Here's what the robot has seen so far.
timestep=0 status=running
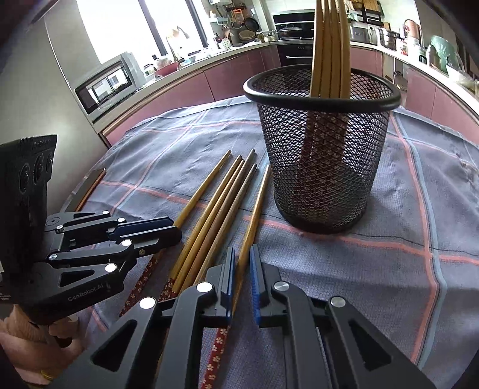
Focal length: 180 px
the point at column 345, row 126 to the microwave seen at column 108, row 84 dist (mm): 1016
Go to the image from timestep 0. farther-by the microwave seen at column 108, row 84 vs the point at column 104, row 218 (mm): 429
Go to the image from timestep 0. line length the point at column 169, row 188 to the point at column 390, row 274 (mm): 227
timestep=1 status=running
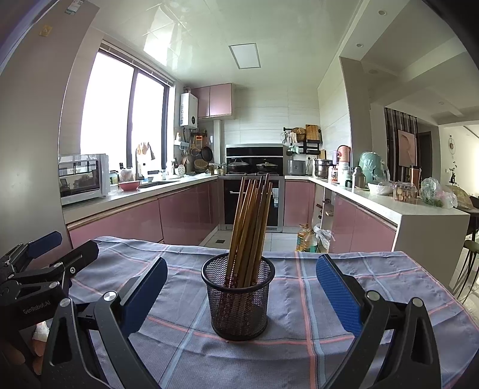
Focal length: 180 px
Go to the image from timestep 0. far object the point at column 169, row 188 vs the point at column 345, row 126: point at column 169, row 188
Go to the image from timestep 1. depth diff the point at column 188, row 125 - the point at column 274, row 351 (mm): 2270
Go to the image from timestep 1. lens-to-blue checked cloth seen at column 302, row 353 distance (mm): 163
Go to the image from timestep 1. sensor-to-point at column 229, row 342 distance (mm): 197
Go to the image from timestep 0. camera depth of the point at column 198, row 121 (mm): 307
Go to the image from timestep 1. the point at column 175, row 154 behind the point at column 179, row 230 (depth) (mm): 860
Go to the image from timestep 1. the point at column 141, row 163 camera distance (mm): 1631
